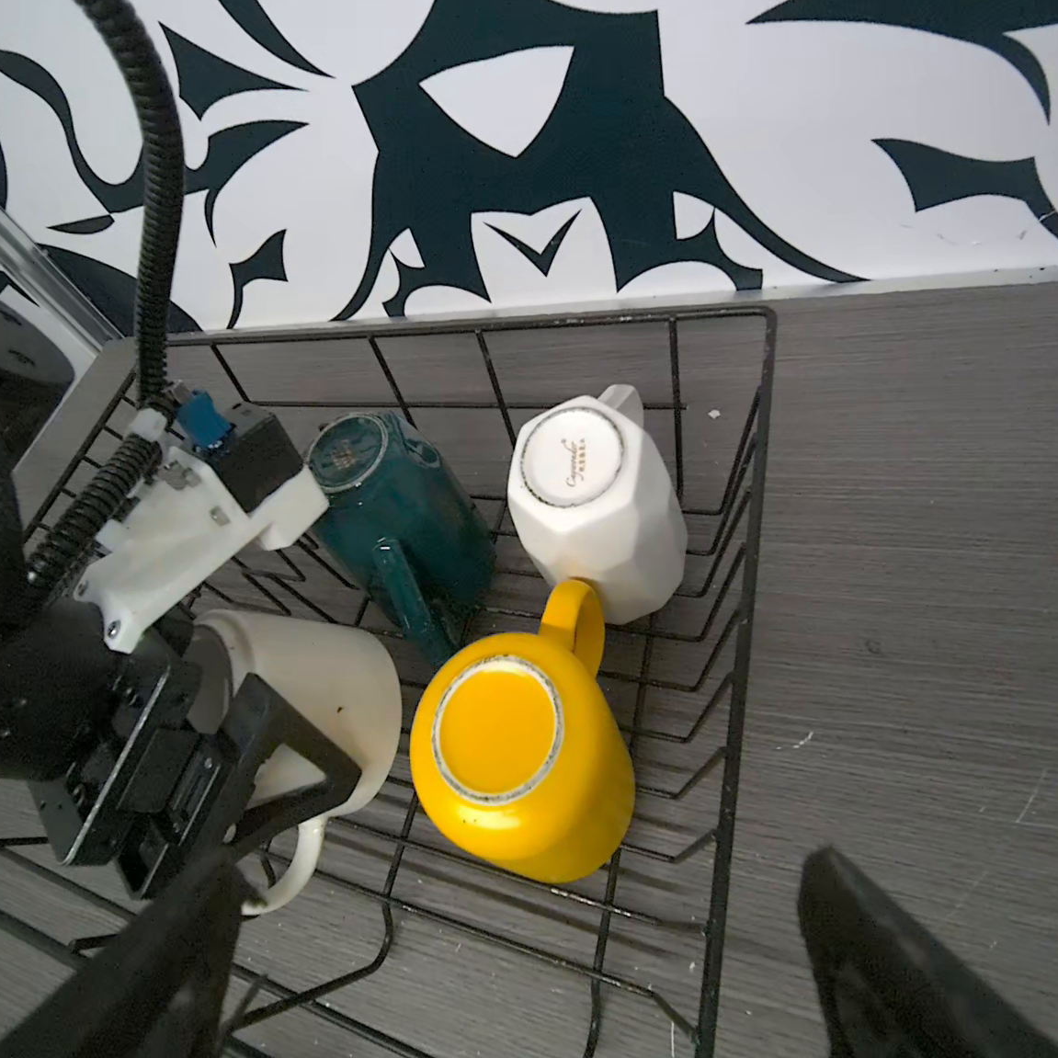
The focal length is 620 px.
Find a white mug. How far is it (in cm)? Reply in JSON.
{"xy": [590, 484], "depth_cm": 26.3}
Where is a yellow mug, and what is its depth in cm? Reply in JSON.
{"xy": [522, 776], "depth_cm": 22.0}
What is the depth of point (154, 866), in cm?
19.5
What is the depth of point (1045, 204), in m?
0.412
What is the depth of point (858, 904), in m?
0.079
